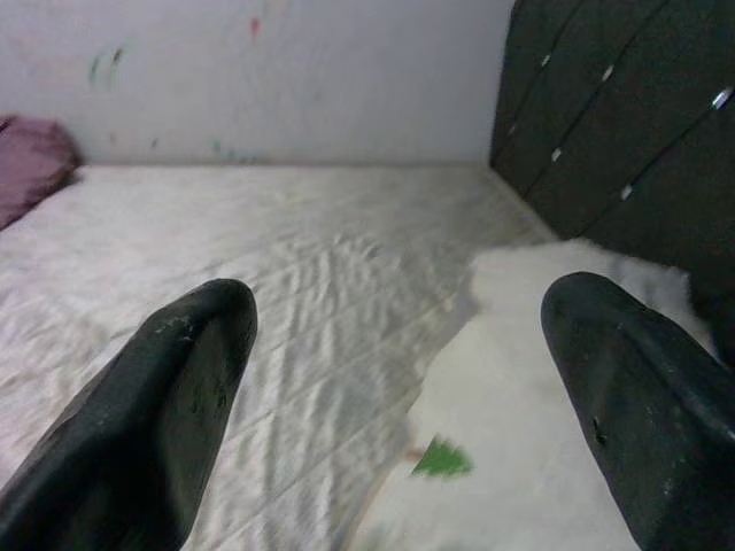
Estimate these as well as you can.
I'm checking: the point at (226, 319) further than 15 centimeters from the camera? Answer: no
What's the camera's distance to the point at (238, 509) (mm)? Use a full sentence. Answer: From the viewpoint of this photo, the point at (238, 509) is 469 millimeters away.
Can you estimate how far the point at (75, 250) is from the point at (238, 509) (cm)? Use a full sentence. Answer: distance from the point at (238, 509) to the point at (75, 250) is roughly 69.2 centimeters
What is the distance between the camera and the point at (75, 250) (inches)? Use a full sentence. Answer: In camera coordinates, the point at (75, 250) has a depth of 36.1 inches.
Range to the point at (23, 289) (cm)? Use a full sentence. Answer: Looking through the camera, the point at (23, 289) is about 80.2 centimeters away.
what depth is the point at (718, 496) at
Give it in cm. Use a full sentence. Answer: Measured from the camera, the point at (718, 496) is 5.7 centimeters away.
